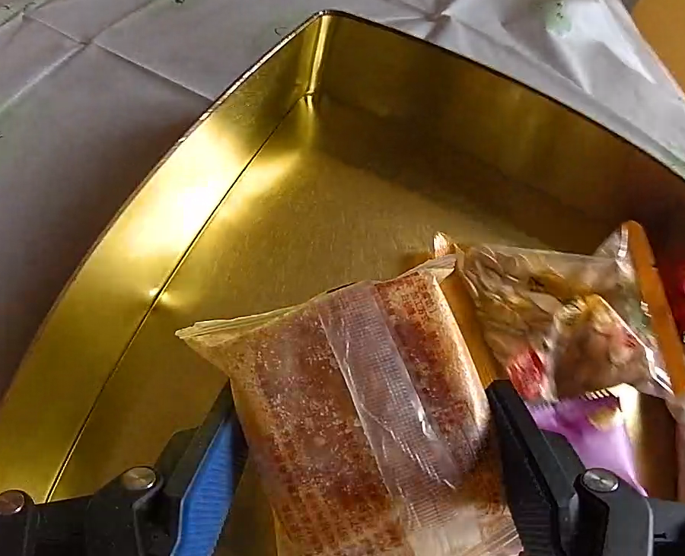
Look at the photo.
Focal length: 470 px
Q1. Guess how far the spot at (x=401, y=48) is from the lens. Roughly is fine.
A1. Maybe 7 inches.

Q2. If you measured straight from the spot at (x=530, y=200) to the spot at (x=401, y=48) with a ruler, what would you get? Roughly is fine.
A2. Around 4 inches, point to point.

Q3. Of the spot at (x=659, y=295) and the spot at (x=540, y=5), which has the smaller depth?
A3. The spot at (x=659, y=295) is closest.

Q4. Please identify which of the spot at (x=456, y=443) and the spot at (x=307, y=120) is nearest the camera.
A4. It's the spot at (x=456, y=443).

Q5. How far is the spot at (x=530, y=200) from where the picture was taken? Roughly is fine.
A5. 9 inches or so.

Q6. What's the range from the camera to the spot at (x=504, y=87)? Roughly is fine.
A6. It's about 7 inches away.

